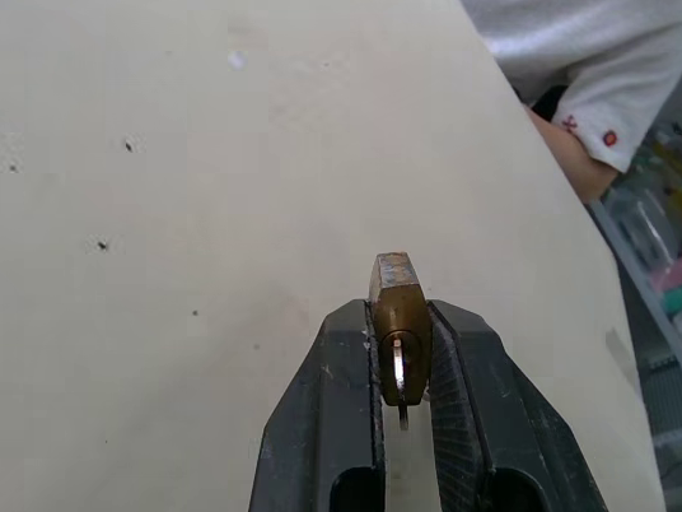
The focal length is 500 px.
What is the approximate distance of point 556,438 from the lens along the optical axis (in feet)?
0.21

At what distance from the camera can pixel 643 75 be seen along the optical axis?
65.1cm

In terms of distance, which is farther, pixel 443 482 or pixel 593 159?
pixel 593 159

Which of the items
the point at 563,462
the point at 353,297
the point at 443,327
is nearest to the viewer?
the point at 563,462

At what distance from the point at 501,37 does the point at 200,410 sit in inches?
28.18

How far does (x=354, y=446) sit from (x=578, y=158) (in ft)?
2.36

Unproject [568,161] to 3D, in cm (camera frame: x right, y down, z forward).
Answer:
(31.1, -13.0, 68.3)

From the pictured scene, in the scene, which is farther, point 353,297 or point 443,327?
point 353,297

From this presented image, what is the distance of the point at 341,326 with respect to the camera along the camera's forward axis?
84 mm

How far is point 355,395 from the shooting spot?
68 millimetres

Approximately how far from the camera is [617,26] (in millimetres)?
635

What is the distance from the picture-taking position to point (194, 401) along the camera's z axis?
90 mm

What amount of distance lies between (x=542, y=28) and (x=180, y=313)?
71.0cm

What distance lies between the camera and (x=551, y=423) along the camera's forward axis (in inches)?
2.59

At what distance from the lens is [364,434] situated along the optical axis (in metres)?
0.06

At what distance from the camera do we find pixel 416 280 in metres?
0.10

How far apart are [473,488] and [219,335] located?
59mm

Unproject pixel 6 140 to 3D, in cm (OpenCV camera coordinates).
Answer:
(-6.5, -2.2, 9.8)

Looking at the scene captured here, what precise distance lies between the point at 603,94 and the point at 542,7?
0.14 metres

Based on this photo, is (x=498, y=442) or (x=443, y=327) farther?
(x=443, y=327)

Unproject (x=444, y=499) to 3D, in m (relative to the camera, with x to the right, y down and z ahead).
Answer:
(0.015, 0.036, 0.072)

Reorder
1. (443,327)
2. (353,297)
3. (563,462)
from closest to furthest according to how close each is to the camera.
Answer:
(563,462), (443,327), (353,297)

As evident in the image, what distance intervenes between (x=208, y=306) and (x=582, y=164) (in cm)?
69.9
